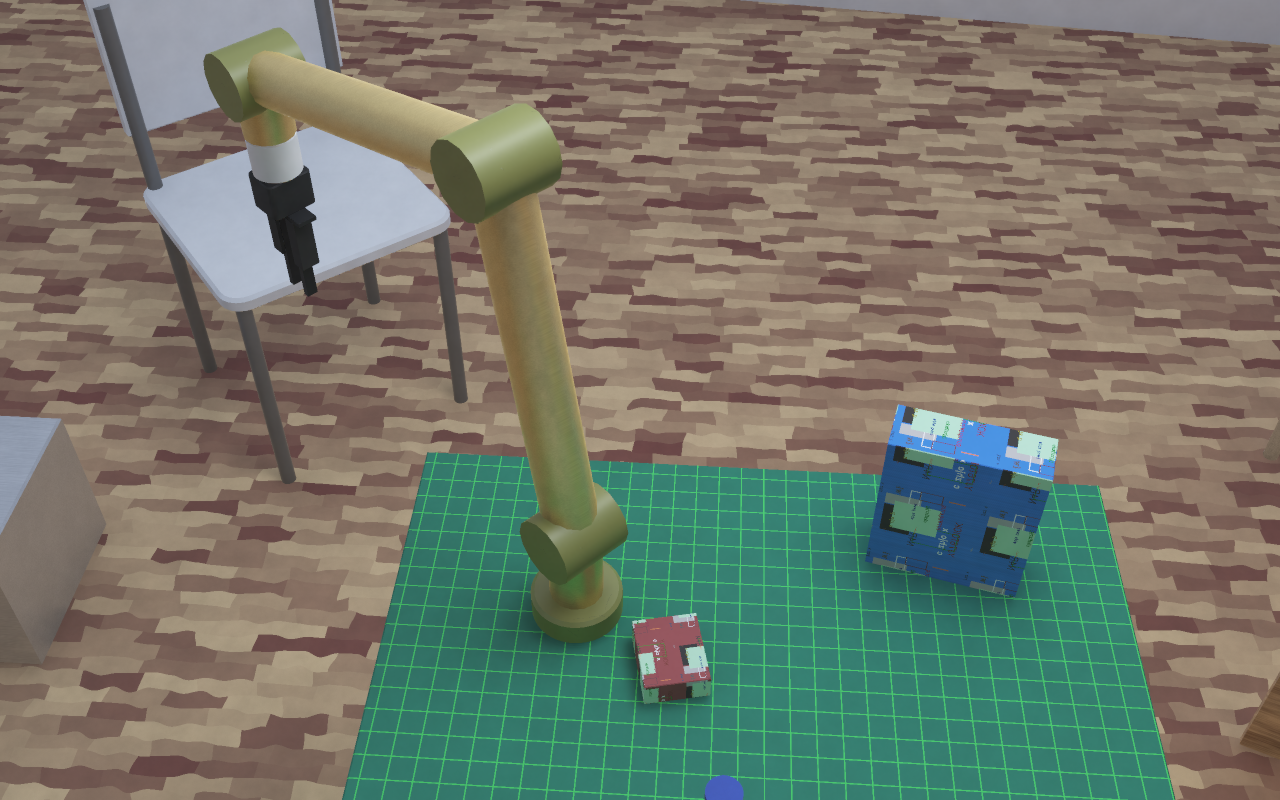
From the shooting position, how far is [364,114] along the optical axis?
120.5cm

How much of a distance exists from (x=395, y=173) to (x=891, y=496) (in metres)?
1.399

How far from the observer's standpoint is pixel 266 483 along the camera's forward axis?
100.22 inches

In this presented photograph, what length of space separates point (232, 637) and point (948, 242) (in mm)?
1802

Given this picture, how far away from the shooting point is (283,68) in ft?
4.331

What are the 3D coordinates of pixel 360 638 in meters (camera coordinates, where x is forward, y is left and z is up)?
(2.291, 0.481, -0.410)

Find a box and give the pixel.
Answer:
[670, 658]

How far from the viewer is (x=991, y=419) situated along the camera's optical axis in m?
2.677

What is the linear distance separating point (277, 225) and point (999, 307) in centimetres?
183.7

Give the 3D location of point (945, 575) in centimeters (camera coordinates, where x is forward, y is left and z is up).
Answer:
(146.5, -33.6, -19.3)

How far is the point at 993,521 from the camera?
1.385 m

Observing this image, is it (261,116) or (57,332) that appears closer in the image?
(261,116)

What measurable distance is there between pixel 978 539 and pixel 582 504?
1.412 ft

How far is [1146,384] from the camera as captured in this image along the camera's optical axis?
2.751 metres

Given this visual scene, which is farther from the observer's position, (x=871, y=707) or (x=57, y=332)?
(x=57, y=332)

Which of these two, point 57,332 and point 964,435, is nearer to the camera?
point 964,435

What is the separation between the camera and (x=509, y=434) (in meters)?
2.641

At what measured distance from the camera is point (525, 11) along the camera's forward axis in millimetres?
3863
